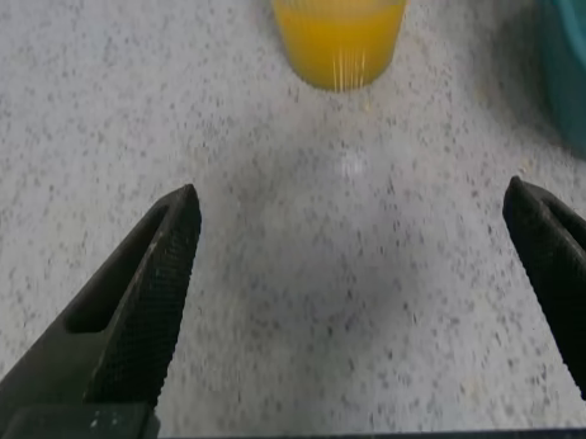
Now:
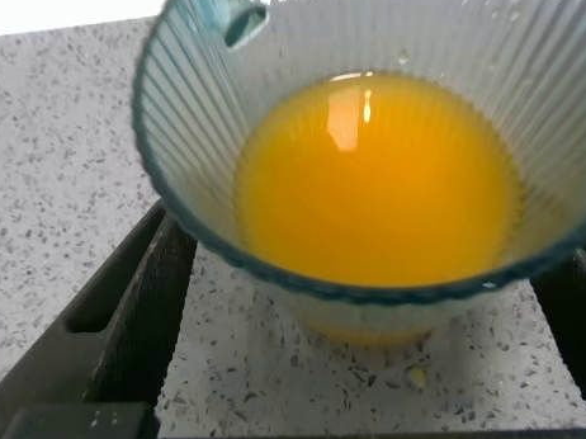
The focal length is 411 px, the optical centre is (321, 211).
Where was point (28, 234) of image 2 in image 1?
[127, 38]
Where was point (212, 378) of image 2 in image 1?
[249, 108]
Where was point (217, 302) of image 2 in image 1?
[250, 72]
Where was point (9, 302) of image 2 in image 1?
[121, 74]
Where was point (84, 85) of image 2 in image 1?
out of view
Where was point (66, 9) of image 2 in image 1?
out of view
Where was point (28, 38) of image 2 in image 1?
out of view
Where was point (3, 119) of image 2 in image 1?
out of view
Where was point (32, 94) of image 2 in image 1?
out of view
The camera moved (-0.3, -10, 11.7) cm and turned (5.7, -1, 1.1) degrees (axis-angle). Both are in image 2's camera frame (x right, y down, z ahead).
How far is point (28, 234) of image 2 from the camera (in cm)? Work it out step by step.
Match in image 1: (127, 38)
Lens distortion: small
With the camera's turn undone = (127, 38) rotated by (-5.7, 1, -1.1) degrees = (140, 89)
Disparity in y = 89 − 234 = -145 px
Pixels from centre = 89 − 211 = -122 px
Depth = (focal length × move down − pixels from centre × move ahead) / disparity = (411 × (-10) − (-122) × 11.7) / (-145) = (-4110 − (-1427.4)) / (-145) = -2682.6 / (-145) = 18.5 cm
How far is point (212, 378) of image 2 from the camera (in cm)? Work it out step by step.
Match in image 1: (249, 108)
Lens distortion: small
With the camera's turn undone = (249, 108) rotated by (-5.7, 1, -1.1) degrees = (256, 152)
Disparity in y = 152 − 378 = -226 px
Pixels from centre = 152 − 211 = -59 px
Depth = (focal length × move down − pixels from centre × move ahead) / disparity = (411 × (-10) − (-59) × 11.7) / (-226) = (-4110 − (-690.3)) / (-226) = -3419.7 / (-226) = 15.1 cm
